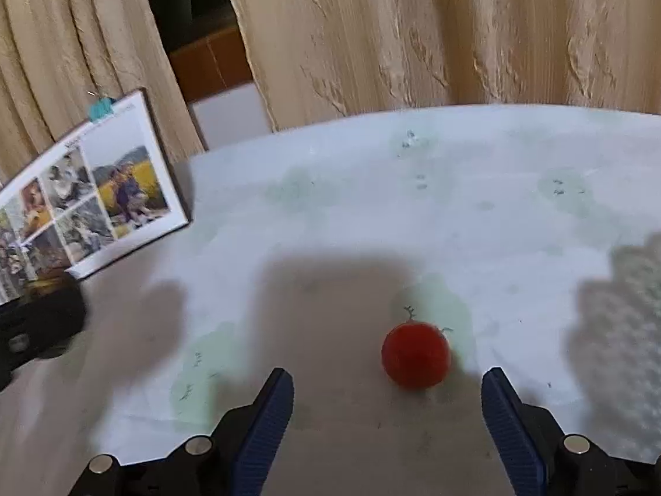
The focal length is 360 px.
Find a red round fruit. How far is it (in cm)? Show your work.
Position in the image: (415, 350)
Edge pixels: (381, 355), (450, 355)
Apparent span = 450 - 381 = 69 px
Physical span ≈ 2.9 cm
Distance from the camera = focal length * physical span / apparent span = 360 * 2.9 / 69 = 15.1 cm
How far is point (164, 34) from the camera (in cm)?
51.6
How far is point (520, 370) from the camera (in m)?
0.15
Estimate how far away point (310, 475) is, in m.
0.13
